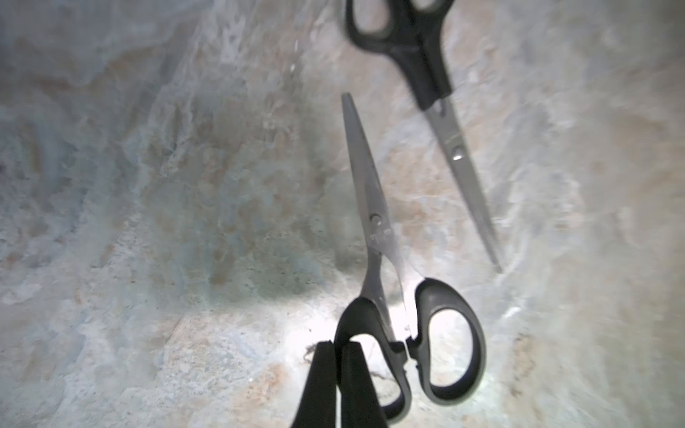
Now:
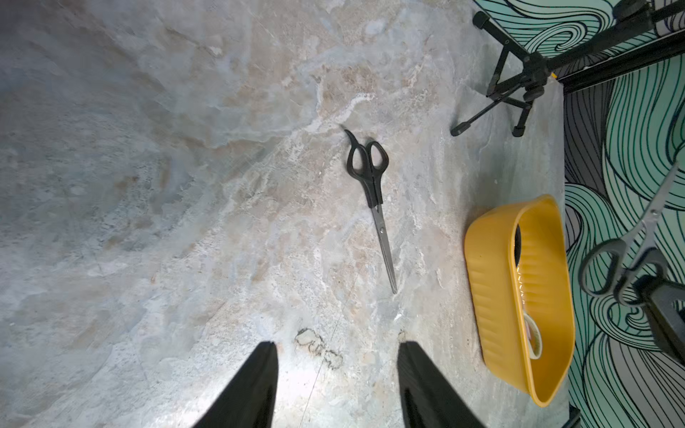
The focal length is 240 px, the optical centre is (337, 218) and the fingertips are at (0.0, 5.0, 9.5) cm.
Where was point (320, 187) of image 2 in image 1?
[299, 97]
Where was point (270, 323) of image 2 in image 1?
[258, 340]
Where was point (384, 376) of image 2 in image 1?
[486, 406]
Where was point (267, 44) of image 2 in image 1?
out of view
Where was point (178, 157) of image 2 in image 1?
[41, 117]
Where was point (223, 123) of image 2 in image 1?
[85, 31]
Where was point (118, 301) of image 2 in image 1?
[48, 329]
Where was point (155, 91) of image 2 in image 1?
out of view
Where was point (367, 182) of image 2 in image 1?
[404, 52]
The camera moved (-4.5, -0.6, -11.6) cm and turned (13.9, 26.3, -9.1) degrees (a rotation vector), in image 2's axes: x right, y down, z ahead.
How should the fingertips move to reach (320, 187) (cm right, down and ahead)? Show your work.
Match in image 1: (299, 97)
Lens distortion: small
With the camera's turn undone = (299, 97) rotated by (-13.9, -26.3, 9.1) degrees = (197, 136)
Parallax in x = 197 - 320 = -123 px
Pixels from centre = 197 - 337 = -140 px
Depth = (focal length × move right - pixels from centre × move ahead) / parallax = (240 × (-4.5) - (-140) × (-11.6)) / (-123) = (-1080 - 1624) / (-123) = -2704 / (-123) = 22.0 cm
Right of the camera = (x - centre x) × depth / focal length = (320 - 337) × 22.0 / 240 = -1.6 cm
Down from the camera = (y - centre y) × depth / focal length = (187 - 218) × 22.0 / 240 = -2.8 cm
From the fingertips = (right, down, depth) - fingertips = (-1.6, -2.8, 22.0) - (0.0, 5.0, 9.5) = (-1.6, -7.8, 12.5) cm
If I closed now, would that point be between the fingertips? no
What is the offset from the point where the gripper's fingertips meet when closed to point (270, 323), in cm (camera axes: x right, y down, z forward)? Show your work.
Match in image 1: (258, 340)
Lens distortion: small
With the camera's turn undone = (258, 340) rotated by (-13.9, -26.3, 9.1) degrees = (16, 466)
Parallax in x = 16 - 270 = -254 px
Pixels from centre = 16 - 337 = -321 px
Depth = (focal length × move right - pixels from centre × move ahead) / parallax = (240 × (-4.5) - (-321) × (-11.6)) / (-254) = (-1080 - 3723.6) / (-254) = -4803.6 / (-254) = 18.9 cm
Right of the camera ≈ -5.3 cm
Down from the camera ≈ 7.8 cm
From the fingertips = (right, down, depth) - fingertips = (-5.3, 7.8, 18.9) - (0.0, 5.0, 9.5) = (-5.3, 2.8, 9.4) cm
If I closed now, would that point be between the fingertips? no
